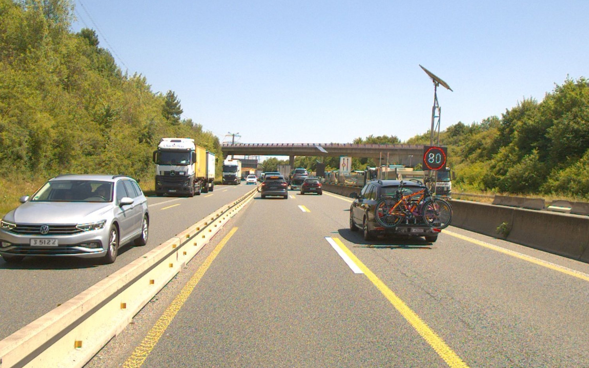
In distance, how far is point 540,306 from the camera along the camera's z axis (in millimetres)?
7648

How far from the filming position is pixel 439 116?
30341mm

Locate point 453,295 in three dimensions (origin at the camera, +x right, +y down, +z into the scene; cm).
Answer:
(209, 140, 838)

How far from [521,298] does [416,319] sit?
2054 millimetres

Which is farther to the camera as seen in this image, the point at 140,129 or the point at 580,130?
the point at 580,130

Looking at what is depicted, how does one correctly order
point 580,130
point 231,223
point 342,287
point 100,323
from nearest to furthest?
point 100,323 → point 342,287 → point 231,223 → point 580,130

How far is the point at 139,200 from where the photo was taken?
1275 cm

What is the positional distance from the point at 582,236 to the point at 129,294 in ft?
32.1

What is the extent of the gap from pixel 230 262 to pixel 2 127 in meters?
22.3

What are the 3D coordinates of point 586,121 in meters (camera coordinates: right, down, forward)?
(30.54, -6.22, 66.58)

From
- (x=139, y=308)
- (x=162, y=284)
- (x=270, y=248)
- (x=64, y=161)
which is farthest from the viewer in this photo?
(x=64, y=161)

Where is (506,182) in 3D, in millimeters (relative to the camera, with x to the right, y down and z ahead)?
(25522, -156, 76552)

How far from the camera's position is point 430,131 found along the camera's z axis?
3027 centimetres

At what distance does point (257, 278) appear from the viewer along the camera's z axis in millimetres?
9481

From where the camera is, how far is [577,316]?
7138mm

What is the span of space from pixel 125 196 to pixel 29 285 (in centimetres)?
490

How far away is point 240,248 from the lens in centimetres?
1358

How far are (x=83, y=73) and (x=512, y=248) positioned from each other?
52.6 metres

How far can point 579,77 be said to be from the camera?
76.0 metres

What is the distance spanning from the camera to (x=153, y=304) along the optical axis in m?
7.43

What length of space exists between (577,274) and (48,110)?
33213 millimetres

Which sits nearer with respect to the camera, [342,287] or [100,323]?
[100,323]

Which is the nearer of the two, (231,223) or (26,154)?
(231,223)
